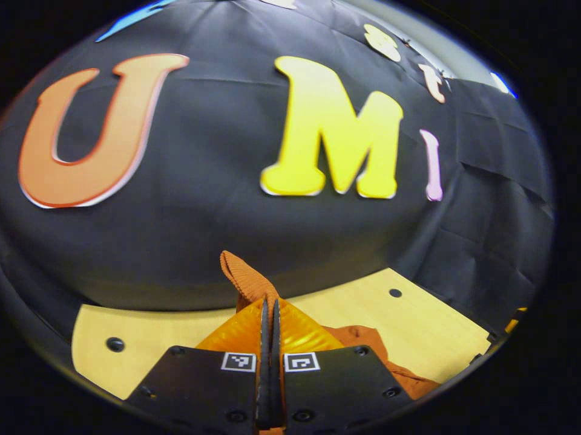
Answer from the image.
Prompt: Distance of the orange garment at pixel (364,338) from the lens in cm? Digits only.
Response: 35.7

Prompt: Which of these two is further from the camera: the light wooden table at pixel (161,332), the spot at pixel (193,312)?
Response: spot at pixel (193,312)

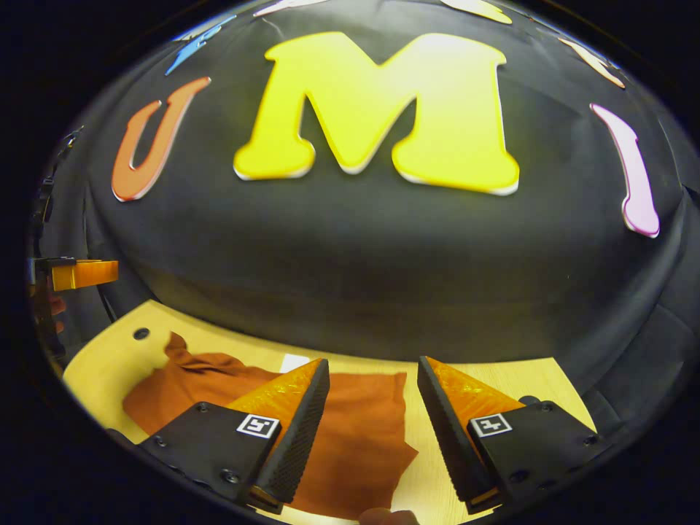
Prompt: Distance of the table at pixel (533,383) from the lens in cm? Digits only.
Response: 30.1

Prompt: Which of these two is further from the camera: the spot at pixel (415,372), the spot at pixel (400,438)?
Response: spot at pixel (415,372)

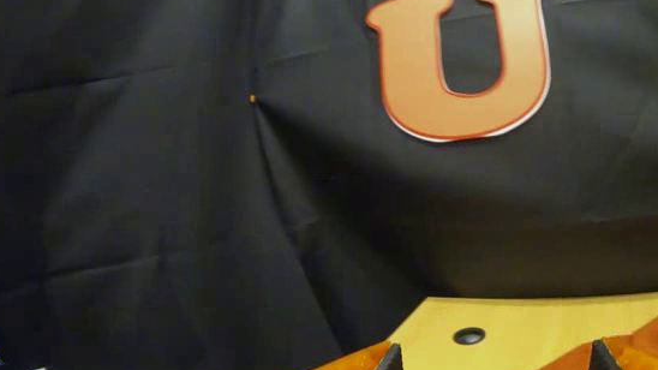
Prompt: Distance of the spot at pixel (298,238) from the lens in cm? Digits only.
Response: 78.1

